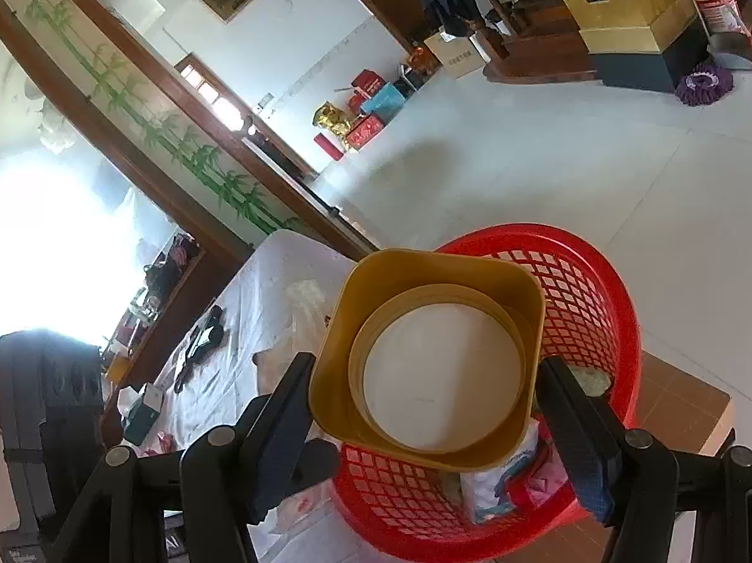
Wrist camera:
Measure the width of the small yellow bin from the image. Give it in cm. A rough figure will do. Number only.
6
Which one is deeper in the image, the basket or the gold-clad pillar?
gold-clad pillar
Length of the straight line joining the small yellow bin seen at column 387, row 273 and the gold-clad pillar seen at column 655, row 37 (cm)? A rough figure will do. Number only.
173
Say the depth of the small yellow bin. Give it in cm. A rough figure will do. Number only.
13
